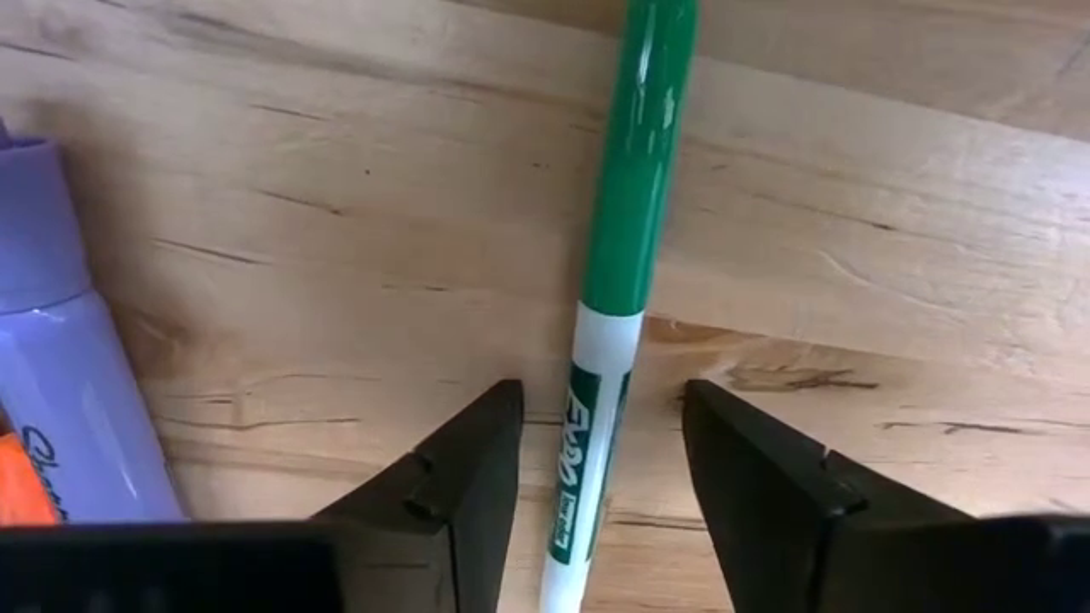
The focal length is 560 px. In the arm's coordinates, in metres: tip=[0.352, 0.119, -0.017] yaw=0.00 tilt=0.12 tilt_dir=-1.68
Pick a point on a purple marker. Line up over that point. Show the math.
Purple marker: pixel (70, 341)
Spot straight below the gripper: (610, 400)
Error right in the picture ~ -0.088 m
Error up in the picture ~ 0.021 m
Picture right, in the arm's axes = (cos(yaw), sin(yaw)) = (cos(0.00), sin(0.00)) = (1.000, 0.000)
Picture up, in the arm's axes = (-sin(yaw), cos(yaw)) = (0.000, 1.000)
Move = error right * picture right + error up * picture up = -0.088 * (1.000, 0.000) + 0.021 * (0.000, 1.000) = (-0.088, 0.021) m
Target = tip + move = (0.352, 0.119) + (-0.088, 0.021) = (0.264, 0.140) m
Distance to move = sqrt((-0.088)**2 + 0.021**2) = 0.090 m
Already lined up (within 0.02 m)? 0.090 >= 0.02, so no
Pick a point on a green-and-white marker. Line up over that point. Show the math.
Green-and-white marker: pixel (600, 324)
Spot straight below the gripper: (610, 400)
Error right in the picture ~ -0.003 m
Error up in the picture ~ 0.024 m
Picture right, in the arm's axes = (cos(yaw), sin(yaw)) = (cos(0.00), sin(0.00)) = (1.000, 0.000)
Picture up, in the arm's axes = (-sin(yaw), cos(yaw)) = (0.000, 1.000)
Move = error right * picture right + error up * picture up = -0.003 * (1.000, 0.000) + 0.024 * (0.000, 1.000) = (-0.003, 0.024) m
Target = tip + move = (0.352, 0.119) + (-0.003, 0.024) = (0.349, 0.143) m
Distance to move = sqrt((-0.003)**2 + 0.024**2) = 0.024 m
Already lined up (within 0.02 m)? 0.024 >= 0.02, so no
